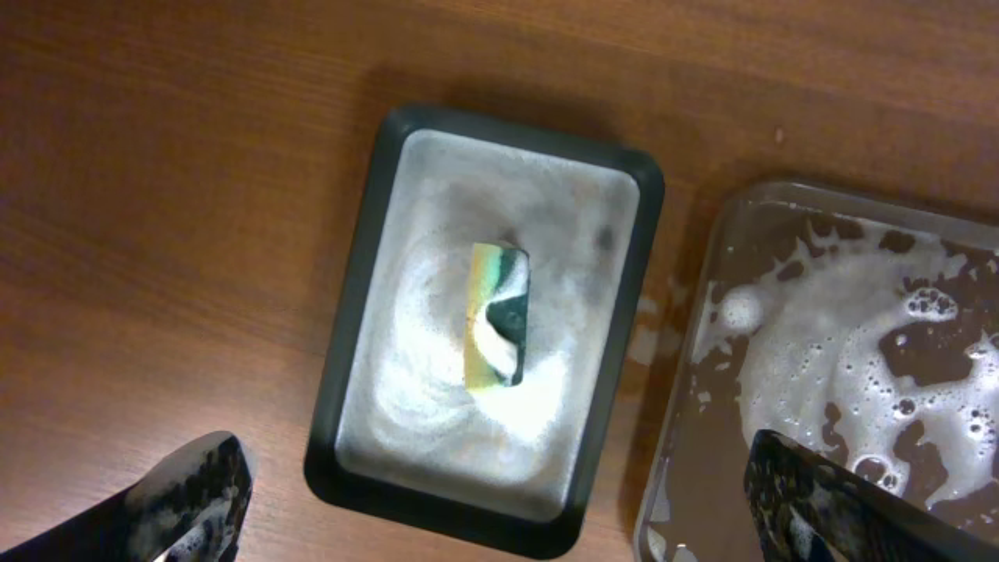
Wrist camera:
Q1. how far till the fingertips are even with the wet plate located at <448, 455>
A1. 20.1 cm

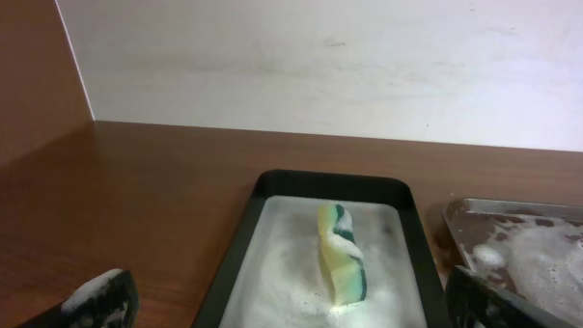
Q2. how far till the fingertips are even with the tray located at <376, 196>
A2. 28.3 cm

